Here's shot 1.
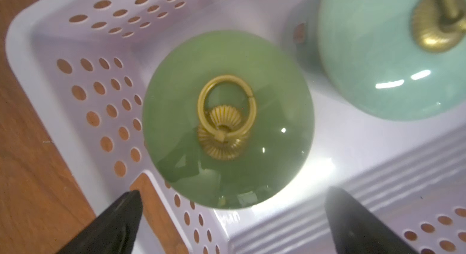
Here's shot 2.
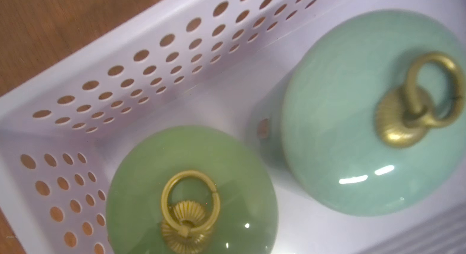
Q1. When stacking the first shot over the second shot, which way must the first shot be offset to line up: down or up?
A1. down

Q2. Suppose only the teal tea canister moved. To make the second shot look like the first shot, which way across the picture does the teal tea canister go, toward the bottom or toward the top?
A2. toward the top

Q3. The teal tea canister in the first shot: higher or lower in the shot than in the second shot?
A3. higher

